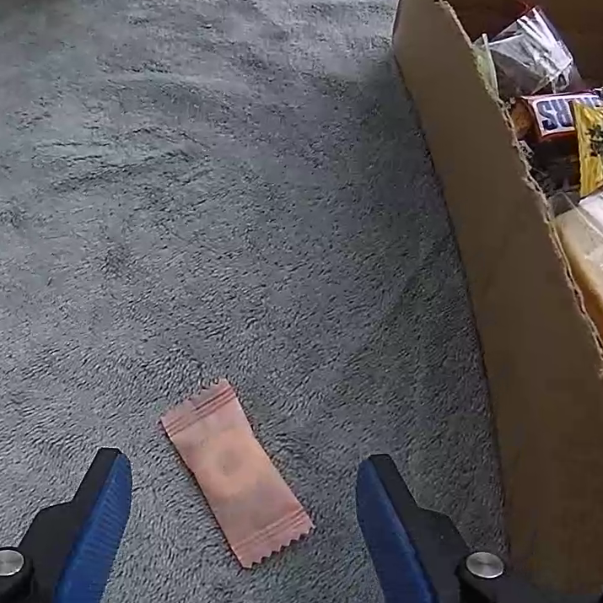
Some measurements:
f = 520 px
estimated width of the pink sachet at (251, 500) (cm) ... 2.0
farther of the brown cardboard box at (574, 527) and the pink sachet at (251, 500) ... pink sachet
